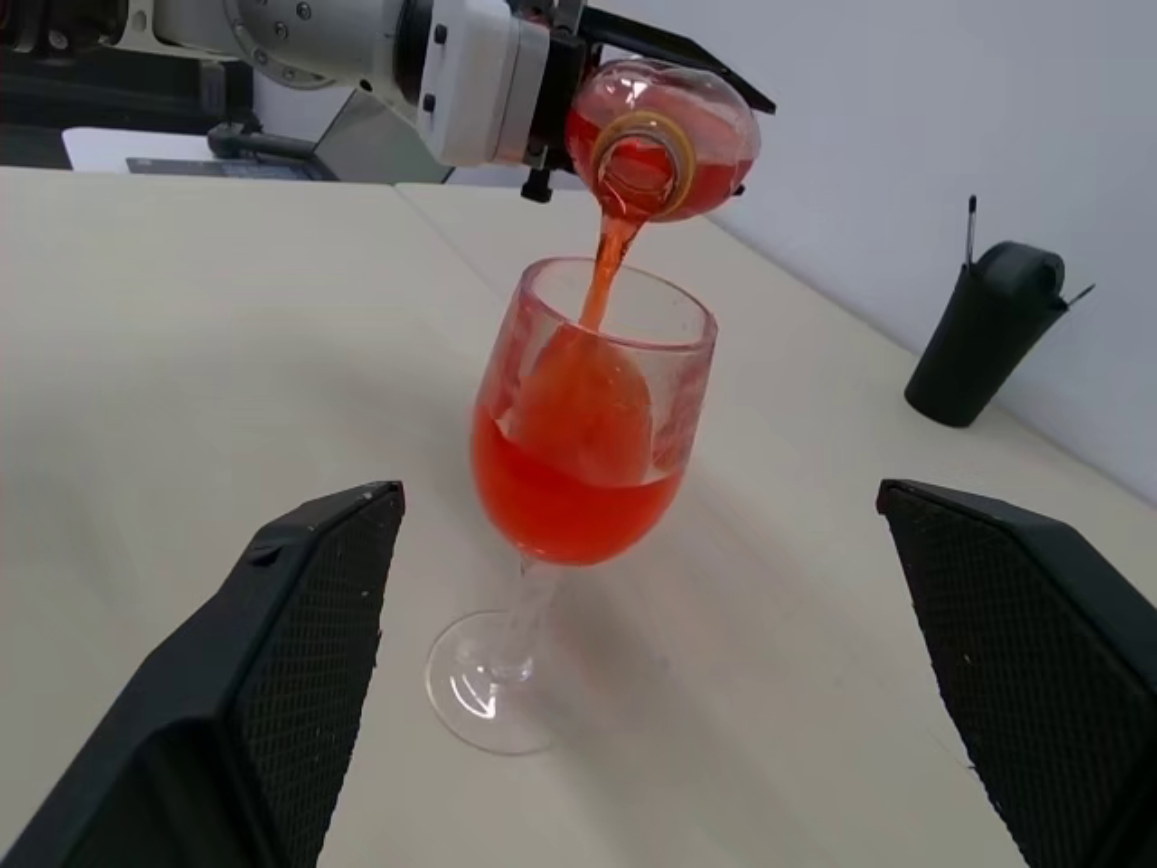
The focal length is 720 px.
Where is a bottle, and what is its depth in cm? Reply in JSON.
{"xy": [660, 134], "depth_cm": 22.0}
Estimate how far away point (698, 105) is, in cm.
22.7
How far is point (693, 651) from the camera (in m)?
0.332
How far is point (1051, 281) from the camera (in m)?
0.519
